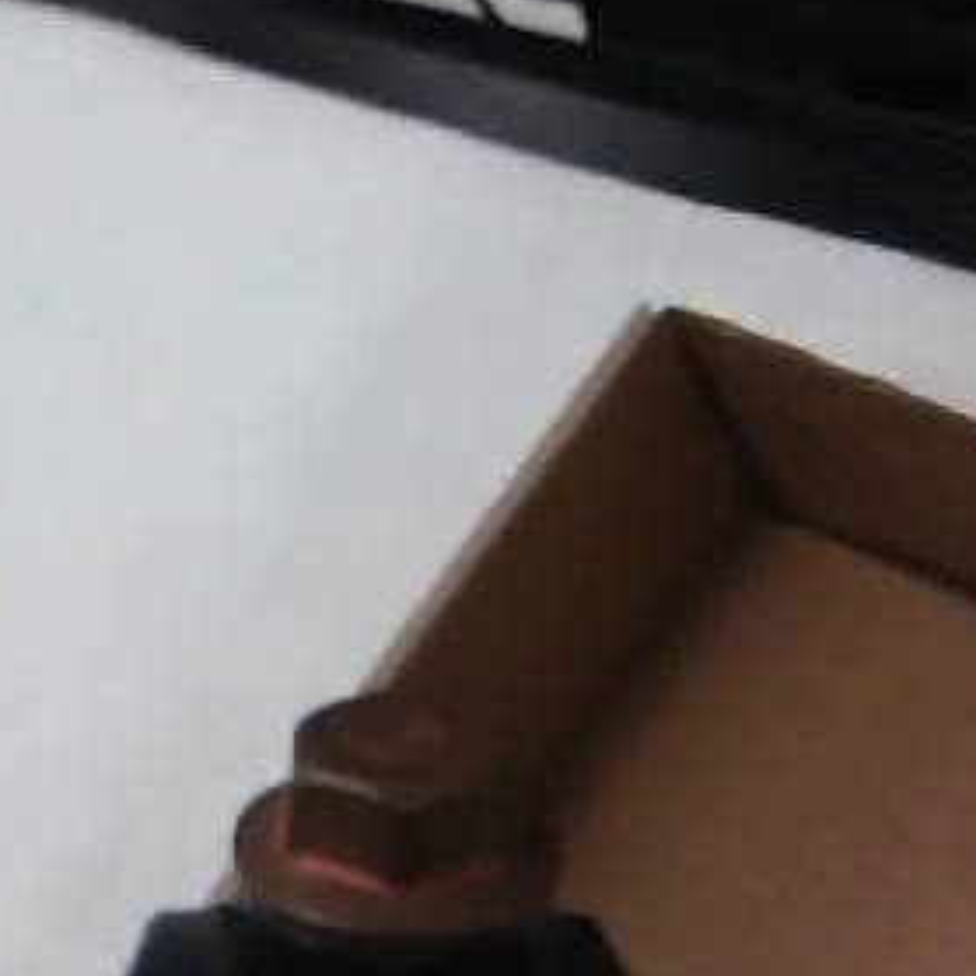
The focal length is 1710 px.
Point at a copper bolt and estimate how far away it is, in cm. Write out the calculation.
Position in the image: (400, 834)
Opposite edges: (243, 815), (526, 815)
Apparent span = 526 - 243 = 283 px
Actual span: about 1.9 cm
Distance from the camera = focal length * actual span / apparent span = 1710 * 1.9 / 283 = 11.5 cm
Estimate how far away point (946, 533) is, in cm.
23.6
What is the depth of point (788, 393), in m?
0.232
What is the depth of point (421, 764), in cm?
10.7
